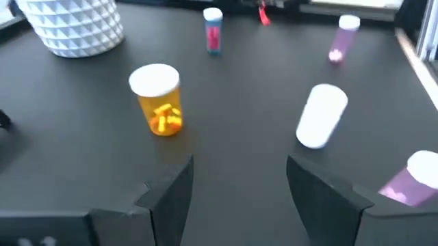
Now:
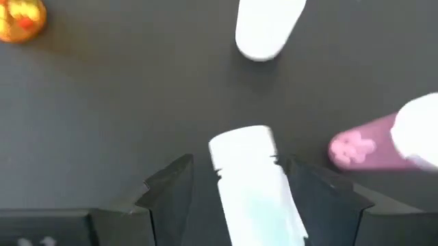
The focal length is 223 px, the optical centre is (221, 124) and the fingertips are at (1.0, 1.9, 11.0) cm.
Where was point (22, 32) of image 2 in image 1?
[171, 131]
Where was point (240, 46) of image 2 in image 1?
[302, 139]
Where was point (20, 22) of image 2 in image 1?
[171, 125]
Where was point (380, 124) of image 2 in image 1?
[401, 177]
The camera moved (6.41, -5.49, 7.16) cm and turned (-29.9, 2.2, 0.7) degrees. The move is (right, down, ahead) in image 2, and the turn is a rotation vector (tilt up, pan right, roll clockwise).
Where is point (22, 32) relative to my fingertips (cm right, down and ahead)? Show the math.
Match in image 1: (171, 131)
Lens distortion: small
Corrected for the turn = (171, 131) rotated by (29.9, -2.2, -0.7) degrees = (154, 5)
Parallax in x = 154 - 22 = 132 px
Pixels from centre = 154 - 221 = -67 px
Depth = (focal length * move right - pixels from centre * move ahead) / parallax = (223 * 6.41 - (-67) * 7.16) / 132 = (1429.43 - (-479.72)) / 132 = 1909.15 / 132 = 14.5 cm
Right of the camera ~ -13.1 cm
Down from the camera ~ -6.1 cm
Offset = (right, down, depth) - fingertips = (-13.1, -6.1, 14.5) - (1.0, 1.9, 11.0) = (-14.1, -8.0, 3.5) cm
If I closed now, would that point be between the fingertips? no
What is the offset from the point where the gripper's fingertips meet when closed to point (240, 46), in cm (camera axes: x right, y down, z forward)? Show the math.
Match in image 1: (302, 139)
Lens distortion: small
Corrected for the turn = (302, 139) rotated by (29.9, -2.2, -0.7) degrees = (300, 15)
Parallax in x = 300 - 240 = 60 px
Pixels from centre = 300 - 221 = 79 px
Depth = (focal length * move right - pixels from centre * move ahead) / parallax = (223 * 6.41 - 79 * 7.16) / 60 = (1429.43 - 565.64) / 60 = 863.79 / 60 = 14.4 cm
Right of the camera = (x - centre x) * depth / focal length = (240 - 221) * 14.4 / 223 = 1.2 cm
Down from the camera = (y - centre y) * depth / focal length = (46 - 124) * 14.4 / 223 = -5.0 cm
Offset = (right, down, depth) - fingertips = (1.2, -5.0, 14.4) - (1.0, 1.9, 11.0) = (0.2, -6.9, 3.4) cm
If I closed now, would that point be between the fingertips? no
